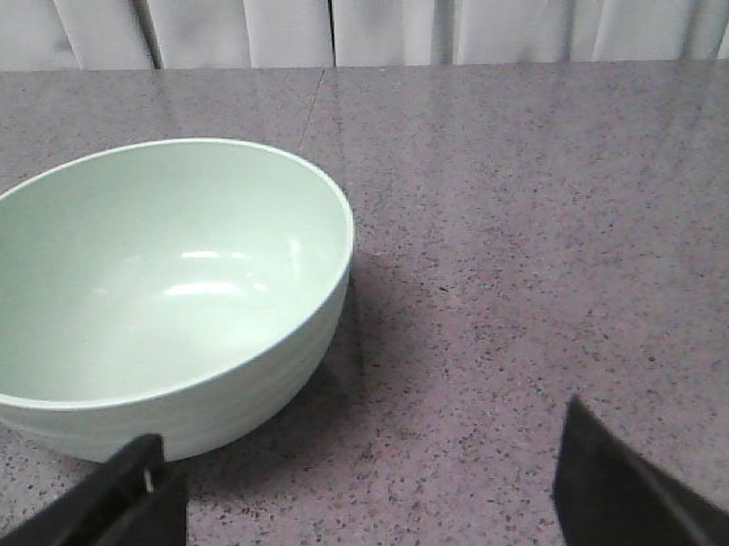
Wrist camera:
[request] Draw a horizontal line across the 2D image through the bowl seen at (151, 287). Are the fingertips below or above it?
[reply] In the 2D image, the fingertips are below the bowl seen at (151, 287).
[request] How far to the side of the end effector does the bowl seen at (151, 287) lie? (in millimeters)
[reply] Approximately 128 mm left.
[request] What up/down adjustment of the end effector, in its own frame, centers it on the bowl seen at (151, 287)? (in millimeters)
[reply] The gripper should go 62 mm down.
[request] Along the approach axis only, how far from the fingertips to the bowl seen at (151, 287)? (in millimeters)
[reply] The bowl seen at (151, 287) is 275 mm ahead.
